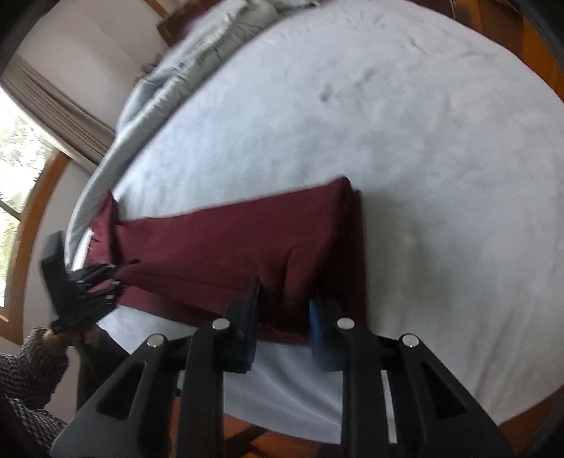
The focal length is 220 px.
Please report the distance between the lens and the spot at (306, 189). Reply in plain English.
The camera sees the spot at (306, 189) at a depth of 0.211m.
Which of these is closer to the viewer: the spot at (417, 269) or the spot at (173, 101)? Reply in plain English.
For the spot at (417, 269) versus the spot at (173, 101), closer to the camera is the spot at (417, 269).
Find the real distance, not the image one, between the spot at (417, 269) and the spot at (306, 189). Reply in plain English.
distance from the spot at (417, 269) to the spot at (306, 189) is roughly 0.127m
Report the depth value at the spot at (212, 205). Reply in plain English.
Seen from the camera, the spot at (212, 205) lies at a depth of 0.310m.
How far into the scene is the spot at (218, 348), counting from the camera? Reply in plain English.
The camera is separated from the spot at (218, 348) by 0.066m.
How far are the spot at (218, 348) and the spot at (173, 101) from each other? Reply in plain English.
The actual distance between the spot at (218, 348) and the spot at (173, 101) is close to 1.015m.
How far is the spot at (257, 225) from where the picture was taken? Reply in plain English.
From the lens, the spot at (257, 225) is about 0.226m away.
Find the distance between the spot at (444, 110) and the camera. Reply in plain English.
The spot at (444, 110) is at a depth of 0.179m.
